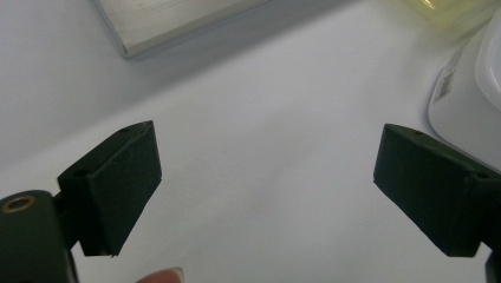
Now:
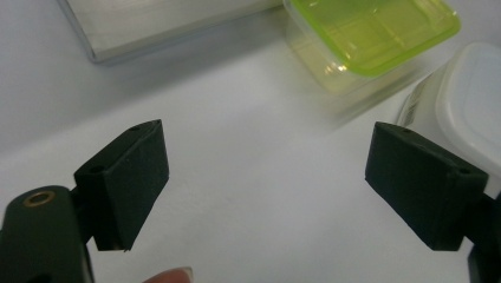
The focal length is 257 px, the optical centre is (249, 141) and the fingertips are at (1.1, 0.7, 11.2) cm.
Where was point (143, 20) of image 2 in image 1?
[169, 14]
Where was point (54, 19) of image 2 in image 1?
[90, 22]
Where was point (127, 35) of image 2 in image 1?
[154, 30]
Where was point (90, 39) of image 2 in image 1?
[121, 36]
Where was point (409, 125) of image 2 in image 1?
[445, 95]
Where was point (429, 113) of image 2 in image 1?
[468, 80]
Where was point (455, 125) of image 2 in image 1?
[499, 89]
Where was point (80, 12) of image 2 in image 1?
[111, 12]
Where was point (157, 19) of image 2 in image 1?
[182, 12]
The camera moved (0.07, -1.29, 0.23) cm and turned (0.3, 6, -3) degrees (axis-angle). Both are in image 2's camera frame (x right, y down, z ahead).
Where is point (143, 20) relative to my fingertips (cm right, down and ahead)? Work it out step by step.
Same point in image 1: (169, 14)
Lens distortion: small
Corrected for the turn = (169, 14) rotated by (-0.3, -6, 3) degrees = (146, 6)
Parallax in y = 6 - 20 = -14 px
Pixels from centre = 6 - 141 = -135 px
Depth = (focal length · move down - pixels from centre · move ahead) / parallax = (257 · (-1.29) - (-135) · 0.23) / (-14) = (-331.53 - (-31.05)) / (-14) = -300.48 / (-14) = 21.5 cm
Right of the camera = (x - centre x) · depth / focal length = (143 - 249) · 21.5 / 257 = -8.9 cm
Down from the camera = (y - centre y) · depth / focal length = (20 - 141) · 21.5 / 257 = -10.1 cm
Offset = (right, down, depth) - fingertips = (-8.9, -10.1, 21.5) - (1.1, 0.7, 11.2) = (-10.0, -10.8, 10.3) cm
Between the fingers? no
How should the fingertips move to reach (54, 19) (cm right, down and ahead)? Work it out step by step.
Same point in image 1: (90, 22)
Lens distortion: small
Corrected for the turn = (90, 22) rotated by (-0.3, -6, 3) degrees = (58, 5)
Parallax in y = 5 - 19 = -14 px
Pixels from centre = 5 - 141 = -136 px
Depth = (focal length · move down - pixels from centre · move ahead) / parallax = (257 · (-1.29) - (-136) · 0.23) / (-14) = (-331.53 - (-31.28)) / (-14) = -300.25 / (-14) = 21.4 cm
Right of the camera ≈ -16.4 cm
Down from the camera ≈ -10.3 cm
Offset = (right, down, depth) - fingertips = (-16.4, -10.3, 21.4) - (1.1, 0.7, 11.2) = (-17.5, -11.0, 10.2) cm
Between the fingers? no
